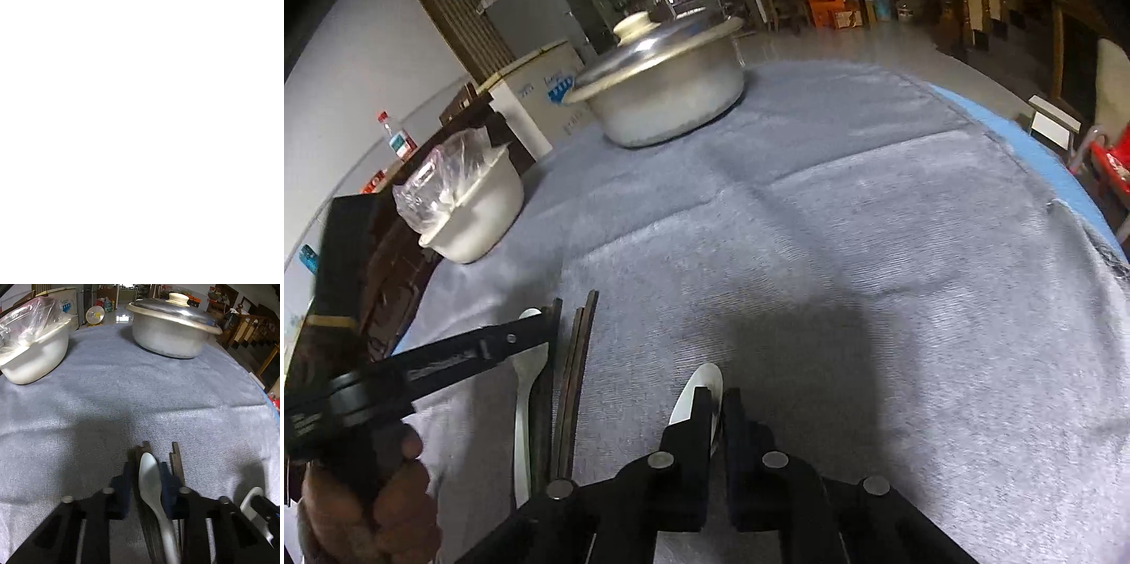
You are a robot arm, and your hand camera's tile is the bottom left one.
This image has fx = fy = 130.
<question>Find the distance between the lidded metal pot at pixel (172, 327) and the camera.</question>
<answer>7 in</answer>
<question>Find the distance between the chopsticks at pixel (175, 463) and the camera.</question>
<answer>5 in</answer>
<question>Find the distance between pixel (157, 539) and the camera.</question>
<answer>4 in</answer>
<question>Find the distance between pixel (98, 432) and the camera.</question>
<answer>6 in</answer>
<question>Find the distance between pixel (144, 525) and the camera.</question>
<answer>4 in</answer>
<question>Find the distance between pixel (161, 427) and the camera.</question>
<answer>6 in</answer>
